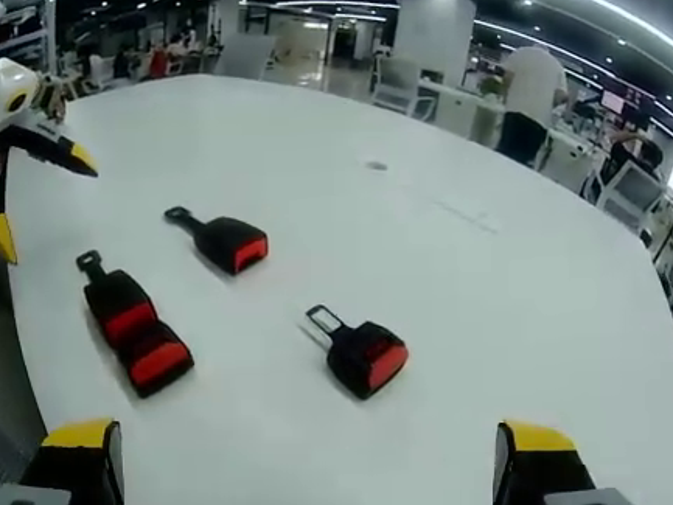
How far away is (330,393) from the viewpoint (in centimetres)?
23.3

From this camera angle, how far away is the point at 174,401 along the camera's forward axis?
0.199 metres

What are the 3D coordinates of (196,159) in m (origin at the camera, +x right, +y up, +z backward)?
(-0.265, 0.188, -0.585)

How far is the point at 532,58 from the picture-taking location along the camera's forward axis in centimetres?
174.4

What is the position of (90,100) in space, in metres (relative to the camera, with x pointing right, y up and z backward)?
(-1.094, 0.762, -1.103)

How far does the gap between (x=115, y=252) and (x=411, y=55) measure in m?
4.161

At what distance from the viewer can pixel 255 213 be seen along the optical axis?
44.4cm

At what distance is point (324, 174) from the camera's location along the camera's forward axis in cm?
60.7

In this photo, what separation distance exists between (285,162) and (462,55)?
3.828 m

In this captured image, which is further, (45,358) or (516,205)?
(516,205)

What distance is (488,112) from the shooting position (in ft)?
9.096

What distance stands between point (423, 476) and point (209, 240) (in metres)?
0.296

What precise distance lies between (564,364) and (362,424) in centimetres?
26.6

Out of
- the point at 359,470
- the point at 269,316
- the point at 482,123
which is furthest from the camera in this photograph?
the point at 482,123

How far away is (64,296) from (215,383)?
200 mm

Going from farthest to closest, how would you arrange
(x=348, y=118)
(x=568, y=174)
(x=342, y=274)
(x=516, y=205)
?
(x=568, y=174) > (x=348, y=118) > (x=516, y=205) > (x=342, y=274)

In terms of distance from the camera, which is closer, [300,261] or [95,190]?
[300,261]

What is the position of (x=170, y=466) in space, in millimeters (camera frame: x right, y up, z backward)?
(-104, -136, -158)

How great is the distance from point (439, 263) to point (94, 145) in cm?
80.7

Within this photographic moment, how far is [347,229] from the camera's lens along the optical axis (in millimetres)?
447

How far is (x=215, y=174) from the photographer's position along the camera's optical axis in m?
0.541

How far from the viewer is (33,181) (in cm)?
46.9

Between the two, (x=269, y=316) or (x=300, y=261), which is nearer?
(x=269, y=316)
